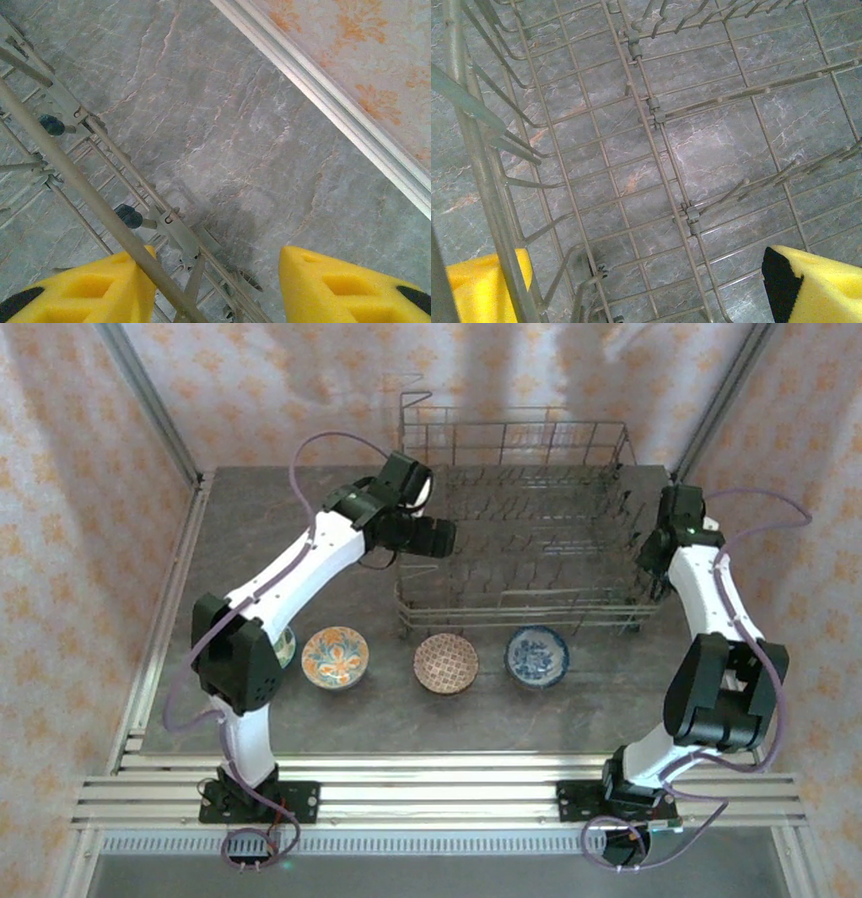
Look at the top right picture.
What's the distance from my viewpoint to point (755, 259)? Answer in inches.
11.7 in.
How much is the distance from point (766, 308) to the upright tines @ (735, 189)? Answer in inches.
5.4 in.
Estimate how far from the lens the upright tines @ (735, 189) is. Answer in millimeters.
302 mm.
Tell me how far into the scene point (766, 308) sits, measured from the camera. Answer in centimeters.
29.3 cm.
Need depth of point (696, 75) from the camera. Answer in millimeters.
316 mm.
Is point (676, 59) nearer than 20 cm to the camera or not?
No.
